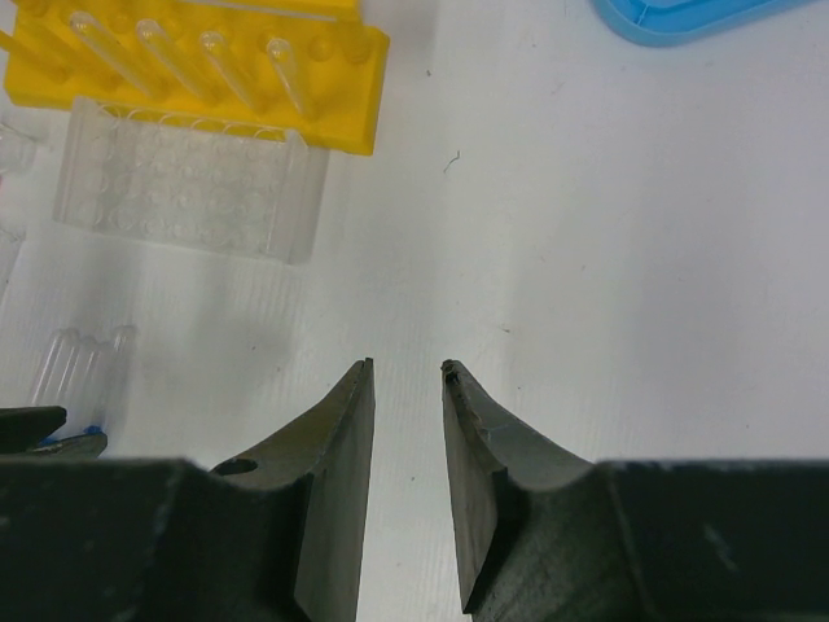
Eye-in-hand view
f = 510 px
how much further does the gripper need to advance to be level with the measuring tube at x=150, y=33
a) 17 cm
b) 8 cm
a) 17 cm
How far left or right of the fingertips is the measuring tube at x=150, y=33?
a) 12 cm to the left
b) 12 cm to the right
a) 12 cm to the left
